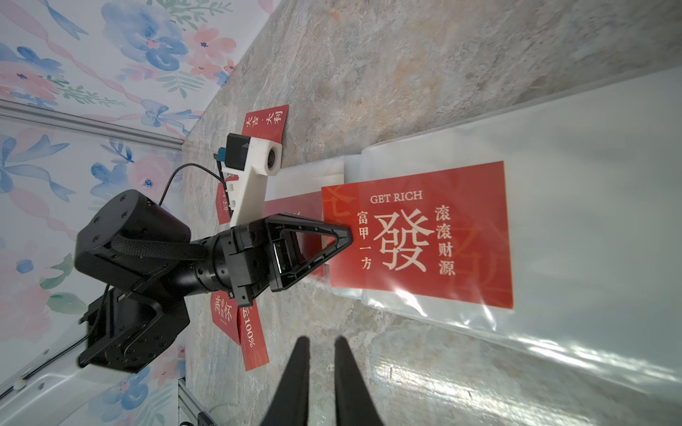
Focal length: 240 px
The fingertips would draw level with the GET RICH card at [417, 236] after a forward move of 11 cm.
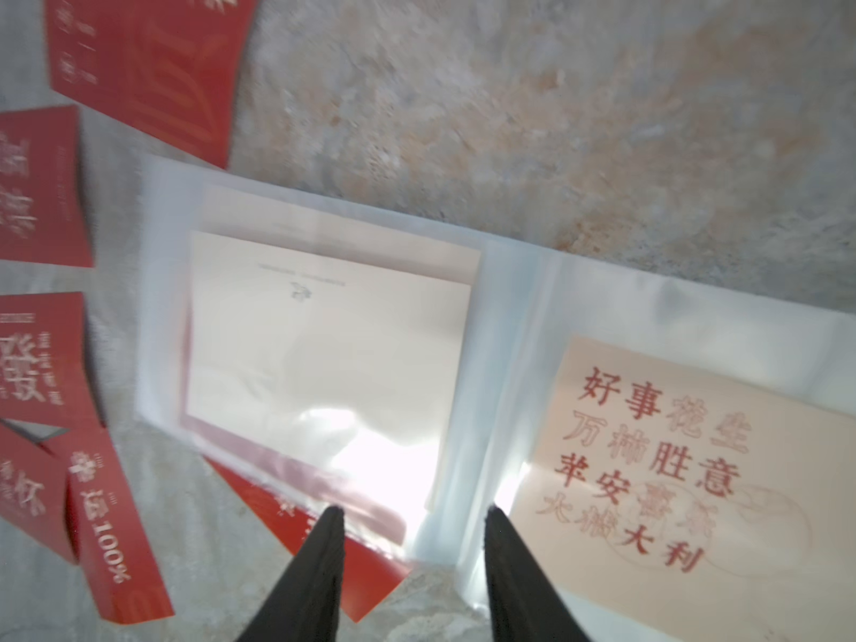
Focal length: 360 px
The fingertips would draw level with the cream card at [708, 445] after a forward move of 3 cm.
